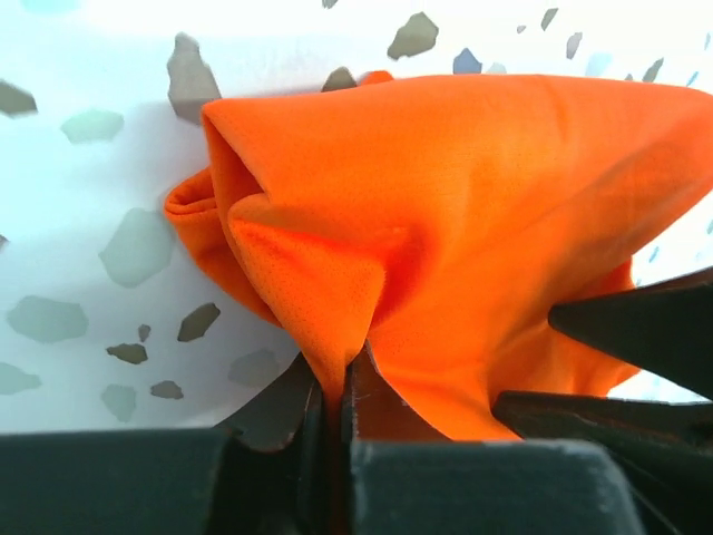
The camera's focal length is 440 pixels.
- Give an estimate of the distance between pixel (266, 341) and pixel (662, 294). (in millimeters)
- 169mm.
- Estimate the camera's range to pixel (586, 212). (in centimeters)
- 17.9cm.
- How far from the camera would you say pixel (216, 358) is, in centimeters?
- 13.2cm.
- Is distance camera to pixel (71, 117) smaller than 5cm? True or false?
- False.
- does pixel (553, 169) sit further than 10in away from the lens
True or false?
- False.
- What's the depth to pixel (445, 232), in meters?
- 0.122m.
